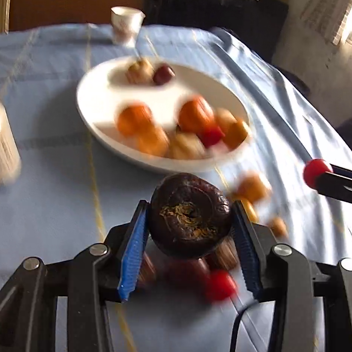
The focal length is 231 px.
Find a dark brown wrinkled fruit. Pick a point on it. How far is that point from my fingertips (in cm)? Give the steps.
Where the fingertips would meet: pixel (189, 210), depth ≈ 13.1 cm
Dark brown wrinkled fruit: pixel (189, 216), depth ≈ 10.8 cm
Ahead = object depth − fingertip depth = 10.8 − 13.1 = -2.3 cm
Right of the fingertips ≈ 0.0 cm
Down from the fingertips ≈ -0.3 cm
Total distance = √(ahead² + right² + down²) = √((-2.3)² + 0.0² + (-0.3)²) = 2.3 cm
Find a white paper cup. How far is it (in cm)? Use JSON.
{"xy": [126, 23], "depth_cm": 44.3}
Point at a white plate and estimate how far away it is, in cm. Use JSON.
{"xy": [103, 113], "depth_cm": 30.1}
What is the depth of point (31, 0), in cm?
79.8
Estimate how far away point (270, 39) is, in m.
1.508
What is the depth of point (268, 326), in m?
0.165
